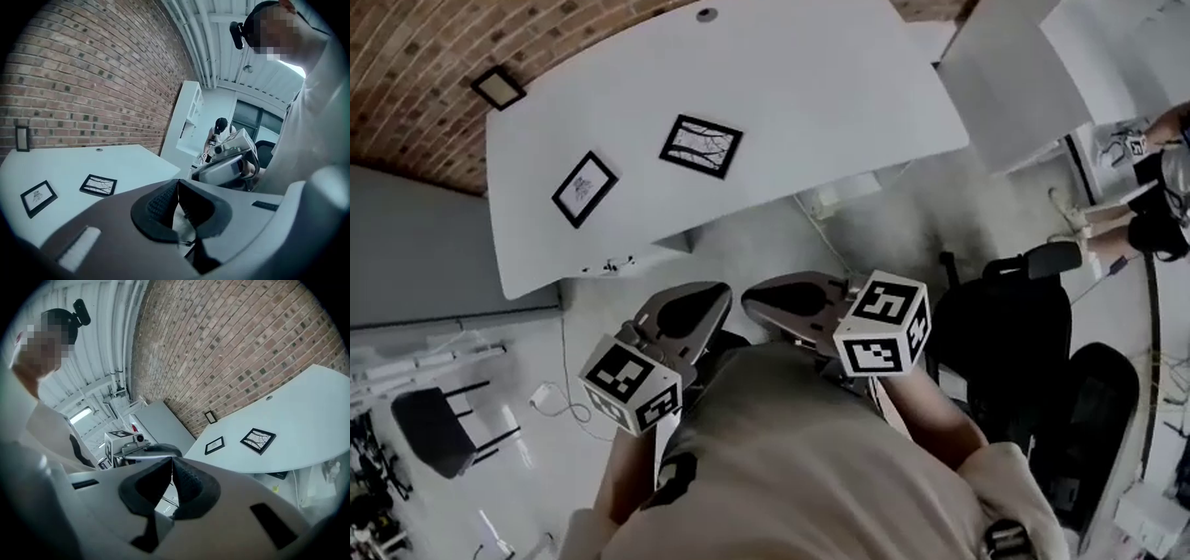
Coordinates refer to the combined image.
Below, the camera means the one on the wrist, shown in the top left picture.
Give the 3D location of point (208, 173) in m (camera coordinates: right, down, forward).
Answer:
(0.044, 0.048, 0.104)

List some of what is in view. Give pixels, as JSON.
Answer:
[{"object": "person", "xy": [218, 131]}]

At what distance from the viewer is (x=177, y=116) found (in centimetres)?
135.2

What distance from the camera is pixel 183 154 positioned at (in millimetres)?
1306

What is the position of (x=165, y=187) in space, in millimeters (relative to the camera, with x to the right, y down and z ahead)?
(-12, 54, 83)

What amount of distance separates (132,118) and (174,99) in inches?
33.81

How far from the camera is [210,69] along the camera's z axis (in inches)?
61.20

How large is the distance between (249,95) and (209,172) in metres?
3.063

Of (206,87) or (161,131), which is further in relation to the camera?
(206,87)

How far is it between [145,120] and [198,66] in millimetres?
1753

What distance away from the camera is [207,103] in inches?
89.64

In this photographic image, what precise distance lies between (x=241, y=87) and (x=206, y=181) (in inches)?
121.84

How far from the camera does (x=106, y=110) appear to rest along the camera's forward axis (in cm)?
55.1

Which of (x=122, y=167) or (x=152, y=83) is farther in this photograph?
(x=152, y=83)

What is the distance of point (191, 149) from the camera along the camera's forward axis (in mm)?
1620

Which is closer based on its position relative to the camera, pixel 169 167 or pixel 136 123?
pixel 169 167

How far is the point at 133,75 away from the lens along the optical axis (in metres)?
0.622

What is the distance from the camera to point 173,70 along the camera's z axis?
1.067 metres
